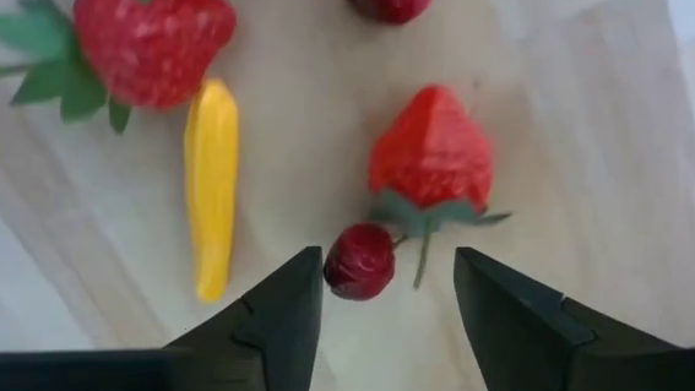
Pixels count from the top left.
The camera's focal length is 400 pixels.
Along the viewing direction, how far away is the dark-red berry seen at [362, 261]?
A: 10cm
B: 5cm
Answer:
A
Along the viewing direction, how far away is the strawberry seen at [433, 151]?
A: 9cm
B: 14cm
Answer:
A
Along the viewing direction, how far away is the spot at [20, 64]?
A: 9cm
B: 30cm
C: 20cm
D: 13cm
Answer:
A
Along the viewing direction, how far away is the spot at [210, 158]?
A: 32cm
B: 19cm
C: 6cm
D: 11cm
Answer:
D
